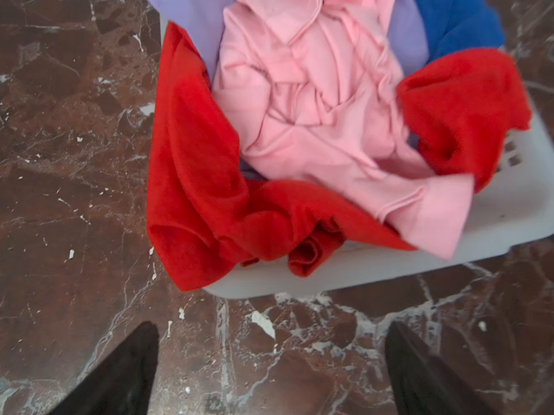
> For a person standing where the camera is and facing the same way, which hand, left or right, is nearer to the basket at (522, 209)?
right
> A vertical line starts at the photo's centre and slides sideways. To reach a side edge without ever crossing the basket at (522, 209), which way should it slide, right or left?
left
